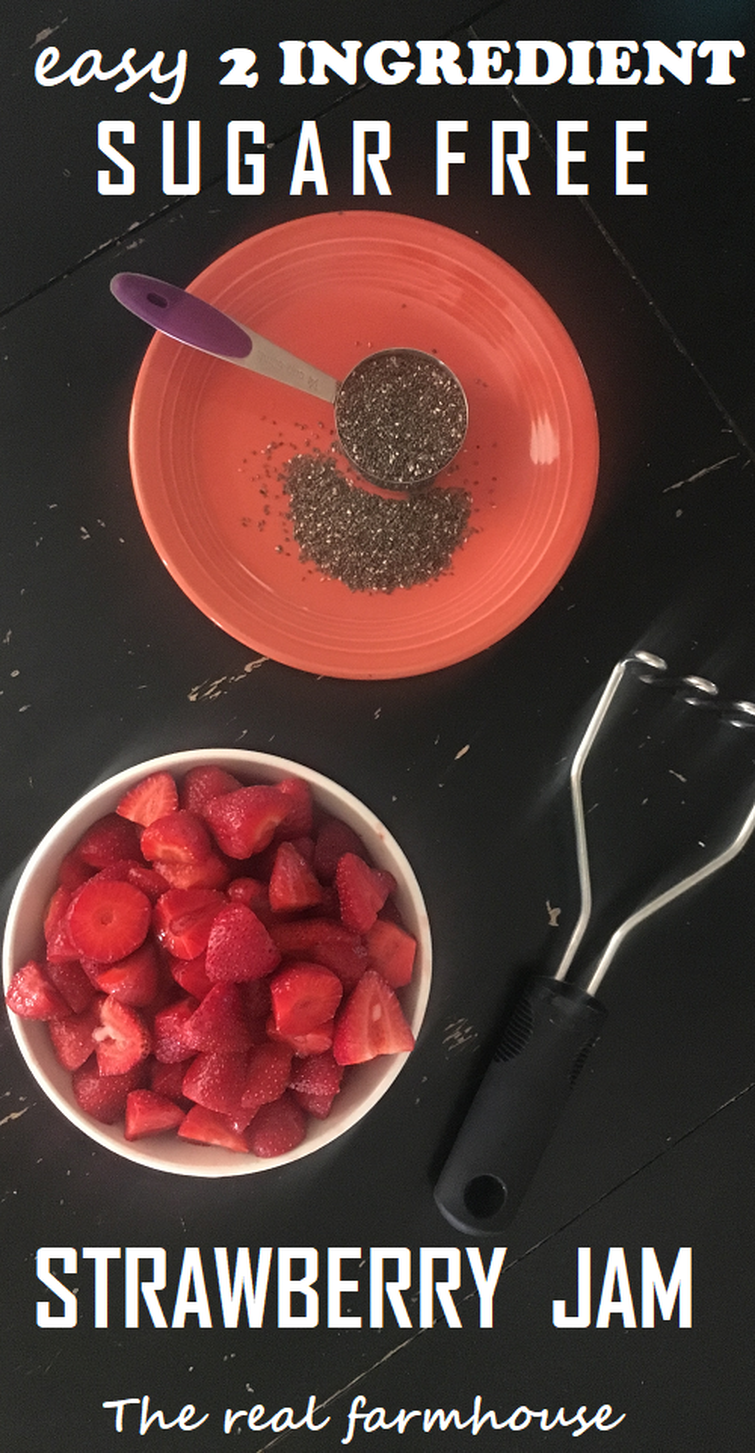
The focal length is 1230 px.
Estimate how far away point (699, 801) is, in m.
0.523
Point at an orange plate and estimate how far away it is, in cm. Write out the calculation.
Position in the image: (266, 425)
Edges: (166, 561), (560, 325)
Apparent size = sqrt((560 - 166)^2 + (561 - 325)^2) = 459 px
Real size: about 18.5 cm
Depth = focal length * real size / apparent size = 1230 * 18.5 / 459 = 49.6 cm
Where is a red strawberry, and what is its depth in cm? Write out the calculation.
Position in the image: (370, 1023)
Edges: (358, 1064), (384, 981)
Apparent size = sqrt((384 - 358)^2 + (1064 - 981)^2) = 87 px
Real size: about 3.2 cm
Depth = focal length * real size / apparent size = 1230 * 3.2 / 87 = 45.2 cm
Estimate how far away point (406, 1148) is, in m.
0.511
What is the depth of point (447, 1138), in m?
0.510
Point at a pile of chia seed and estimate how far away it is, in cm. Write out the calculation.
Position in the image: (372, 527)
Edges: (290, 505), (453, 550)
Apparent size = sqrt((453 - 290)^2 + (550 - 505)^2) = 169 px
Real size: about 6.8 cm
Depth = focal length * real size / apparent size = 1230 * 6.8 / 169 = 49.5 cm
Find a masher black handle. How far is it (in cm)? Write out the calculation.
Position in the image: (517, 1106)
Edges: (459, 1230), (571, 985)
Apparent size = sqrt((571 - 459)^2 + (1230 - 985)^2) = 269 px
Real size: about 10.6 cm
Depth = focal length * real size / apparent size = 1230 * 10.6 / 269 = 48.5 cm
